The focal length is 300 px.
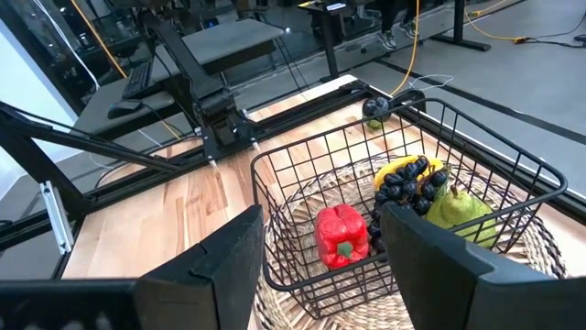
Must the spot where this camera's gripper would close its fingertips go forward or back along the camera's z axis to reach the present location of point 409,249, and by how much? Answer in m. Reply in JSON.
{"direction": "back", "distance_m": 0.026}

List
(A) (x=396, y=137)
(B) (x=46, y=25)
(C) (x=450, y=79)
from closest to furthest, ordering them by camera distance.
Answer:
(A) (x=396, y=137), (C) (x=450, y=79), (B) (x=46, y=25)

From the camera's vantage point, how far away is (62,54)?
308.4 centimetres

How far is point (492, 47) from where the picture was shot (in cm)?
274.7

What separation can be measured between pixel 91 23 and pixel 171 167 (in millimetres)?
3300

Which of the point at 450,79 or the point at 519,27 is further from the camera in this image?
the point at 519,27

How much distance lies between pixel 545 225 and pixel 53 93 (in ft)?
13.29

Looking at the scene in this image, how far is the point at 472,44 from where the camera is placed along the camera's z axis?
9.315ft

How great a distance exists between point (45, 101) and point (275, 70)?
243.9cm

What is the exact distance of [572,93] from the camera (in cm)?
191.9

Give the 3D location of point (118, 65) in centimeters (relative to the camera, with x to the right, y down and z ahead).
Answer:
(-199.3, -109.2, 323.5)

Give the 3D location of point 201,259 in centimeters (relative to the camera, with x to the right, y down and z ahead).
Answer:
(-2.1, 2.1, 6.4)

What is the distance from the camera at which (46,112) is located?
301.4 centimetres

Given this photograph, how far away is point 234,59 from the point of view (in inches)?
38.58

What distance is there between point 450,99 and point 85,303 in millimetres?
2543

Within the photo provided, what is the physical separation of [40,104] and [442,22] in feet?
14.72

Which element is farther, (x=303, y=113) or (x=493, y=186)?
(x=303, y=113)

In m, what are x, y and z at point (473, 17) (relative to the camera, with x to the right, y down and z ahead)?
(2.032, -1.705, 3.408)

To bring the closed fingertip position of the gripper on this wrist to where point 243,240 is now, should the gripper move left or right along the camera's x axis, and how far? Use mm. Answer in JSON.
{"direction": "left", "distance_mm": 25}

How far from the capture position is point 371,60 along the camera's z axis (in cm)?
320.9

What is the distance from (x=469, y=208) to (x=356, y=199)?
0.20m

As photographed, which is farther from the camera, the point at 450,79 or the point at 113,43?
the point at 113,43

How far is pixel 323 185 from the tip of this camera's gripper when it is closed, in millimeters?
424

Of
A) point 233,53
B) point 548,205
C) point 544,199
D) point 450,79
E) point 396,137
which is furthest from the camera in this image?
point 450,79

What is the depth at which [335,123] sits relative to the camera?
0.70 m

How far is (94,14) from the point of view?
2.97 metres

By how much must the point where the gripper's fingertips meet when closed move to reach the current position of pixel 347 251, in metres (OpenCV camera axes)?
(0.047, 0.085, 0.243)
